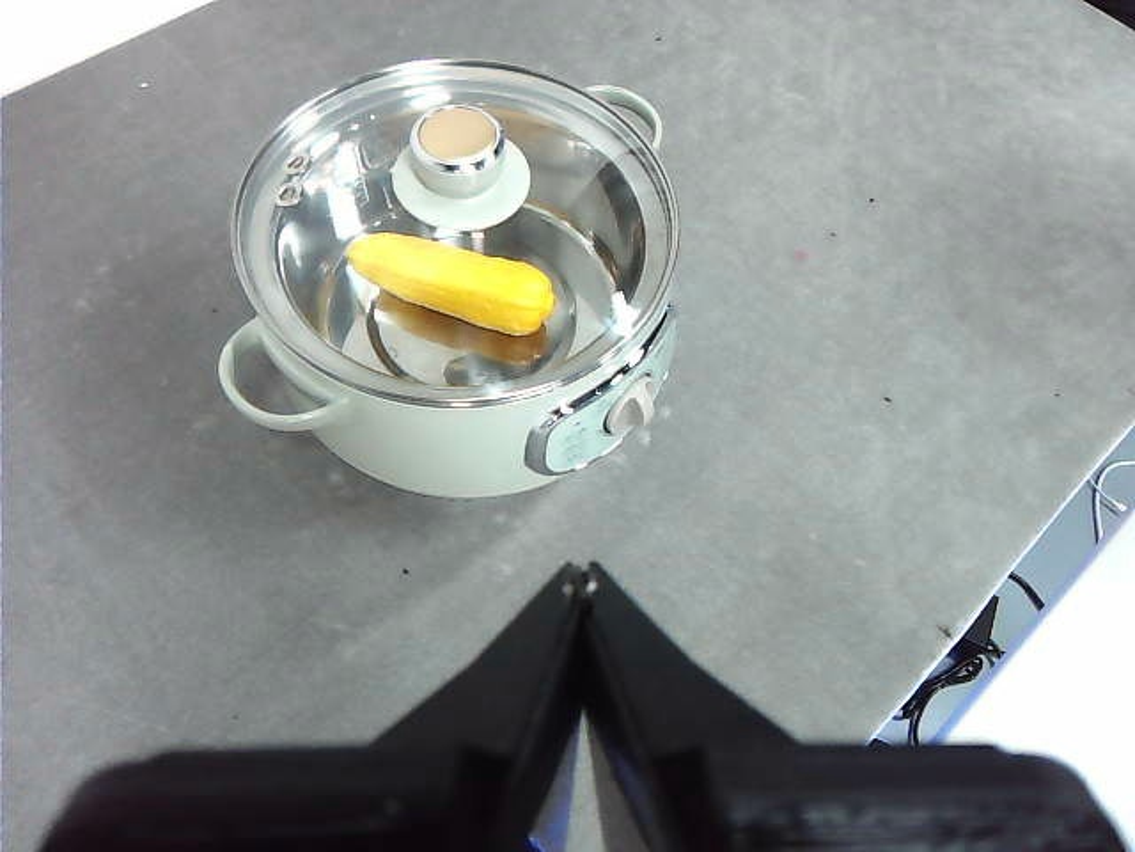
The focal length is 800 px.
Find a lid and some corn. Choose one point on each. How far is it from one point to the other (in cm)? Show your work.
Lid: at (490, 158), depth: about 39.4 cm
Corn: at (499, 293), depth: about 45.2 cm
Difference in the image plane: about 5.6 cm
Depth difference = 45.2 - 39.4 = 5.8 cm
Straight-line distance = sqrt(difference in the image plane^2 + depth difference^2) = sqrt(5.6^2 + 5.8^2) = 8.1 cm
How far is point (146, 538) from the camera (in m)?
0.491
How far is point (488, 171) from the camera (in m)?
0.398
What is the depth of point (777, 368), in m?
0.573
